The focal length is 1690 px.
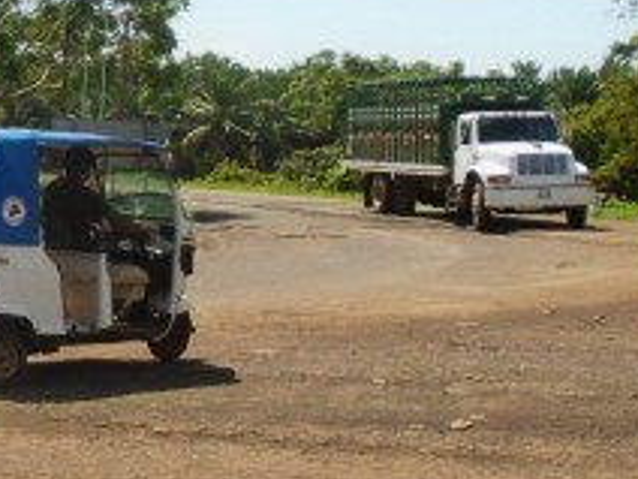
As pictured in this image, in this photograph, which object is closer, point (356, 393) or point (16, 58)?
point (356, 393)

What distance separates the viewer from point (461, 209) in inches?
1308

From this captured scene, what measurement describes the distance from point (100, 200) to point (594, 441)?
4.22m

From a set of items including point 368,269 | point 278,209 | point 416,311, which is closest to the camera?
point 416,311

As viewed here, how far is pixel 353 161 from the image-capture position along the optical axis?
40951 millimetres

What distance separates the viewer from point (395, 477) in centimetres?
891

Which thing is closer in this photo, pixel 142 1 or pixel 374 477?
pixel 374 477

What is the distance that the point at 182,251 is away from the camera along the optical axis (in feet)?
42.5

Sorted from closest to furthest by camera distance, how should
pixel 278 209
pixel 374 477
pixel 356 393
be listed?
pixel 374 477
pixel 356 393
pixel 278 209

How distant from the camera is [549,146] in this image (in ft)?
106

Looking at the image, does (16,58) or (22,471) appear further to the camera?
(16,58)

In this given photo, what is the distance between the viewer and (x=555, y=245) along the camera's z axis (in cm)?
2767

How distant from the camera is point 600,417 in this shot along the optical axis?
35.4ft

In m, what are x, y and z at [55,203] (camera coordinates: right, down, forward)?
(-1.89, -0.26, 12.09)

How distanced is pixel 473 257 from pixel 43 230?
46.2 ft

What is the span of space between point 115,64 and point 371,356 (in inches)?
2202

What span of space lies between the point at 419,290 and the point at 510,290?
108 centimetres

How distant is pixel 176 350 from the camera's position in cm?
1317

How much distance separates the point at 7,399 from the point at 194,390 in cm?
130

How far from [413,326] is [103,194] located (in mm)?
4498

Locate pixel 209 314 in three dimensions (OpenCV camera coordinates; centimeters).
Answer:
(-112, 76, 1719)

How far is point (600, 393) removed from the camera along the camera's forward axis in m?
11.8

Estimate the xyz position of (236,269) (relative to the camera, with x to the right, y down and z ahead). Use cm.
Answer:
(-118, 43, 2403)
